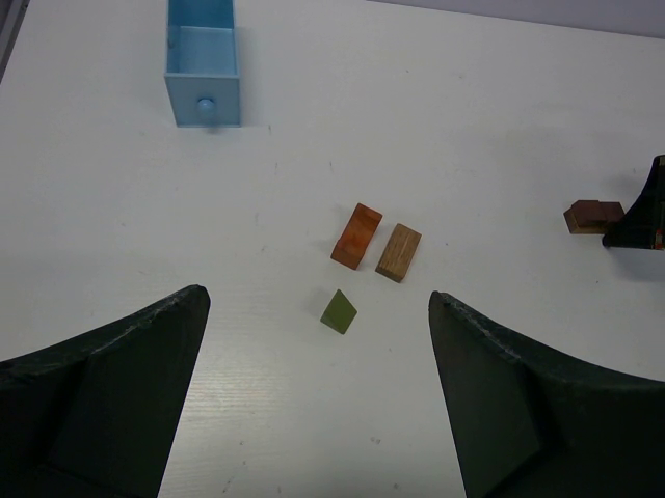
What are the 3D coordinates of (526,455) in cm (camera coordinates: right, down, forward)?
(3.6, 3.7, 7.4)

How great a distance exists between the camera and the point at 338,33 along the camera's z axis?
1.890 feet

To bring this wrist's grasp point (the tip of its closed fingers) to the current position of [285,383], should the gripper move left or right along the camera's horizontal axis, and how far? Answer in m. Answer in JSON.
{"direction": "left", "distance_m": 0.037}

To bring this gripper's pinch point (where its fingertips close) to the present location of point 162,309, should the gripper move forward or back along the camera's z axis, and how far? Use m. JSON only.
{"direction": "back", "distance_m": 0.033}

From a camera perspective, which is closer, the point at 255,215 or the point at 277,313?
the point at 277,313

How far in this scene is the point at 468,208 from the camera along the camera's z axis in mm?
490

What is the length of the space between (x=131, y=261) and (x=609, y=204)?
1.792 ft

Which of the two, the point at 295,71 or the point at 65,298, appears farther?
the point at 295,71

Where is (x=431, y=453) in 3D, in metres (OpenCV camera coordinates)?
(0.090, 0.183, 0.369)

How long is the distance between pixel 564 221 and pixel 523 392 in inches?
19.95

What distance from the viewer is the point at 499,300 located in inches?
17.56

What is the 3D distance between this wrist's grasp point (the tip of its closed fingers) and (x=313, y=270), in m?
0.273

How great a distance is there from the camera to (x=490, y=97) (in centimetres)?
57.8

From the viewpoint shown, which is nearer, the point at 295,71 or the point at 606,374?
the point at 606,374

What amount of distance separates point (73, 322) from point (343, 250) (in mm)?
257

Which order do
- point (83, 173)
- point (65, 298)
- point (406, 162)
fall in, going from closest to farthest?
point (65, 298)
point (83, 173)
point (406, 162)

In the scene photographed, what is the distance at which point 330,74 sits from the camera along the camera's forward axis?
541mm

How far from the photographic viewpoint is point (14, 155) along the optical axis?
0.417m

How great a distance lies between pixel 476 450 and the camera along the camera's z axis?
99 millimetres

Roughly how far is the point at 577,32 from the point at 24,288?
34.00 inches

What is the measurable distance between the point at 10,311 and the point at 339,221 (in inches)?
12.54

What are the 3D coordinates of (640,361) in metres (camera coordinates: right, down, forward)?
(0.340, 0.120, 0.445)

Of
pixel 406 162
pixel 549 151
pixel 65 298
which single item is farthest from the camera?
pixel 549 151

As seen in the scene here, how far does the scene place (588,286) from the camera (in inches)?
18.65

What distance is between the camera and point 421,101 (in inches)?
21.65

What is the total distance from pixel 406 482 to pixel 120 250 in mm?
343

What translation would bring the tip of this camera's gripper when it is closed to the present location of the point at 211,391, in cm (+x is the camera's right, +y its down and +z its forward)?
(-10.1, 10.6, 20.9)
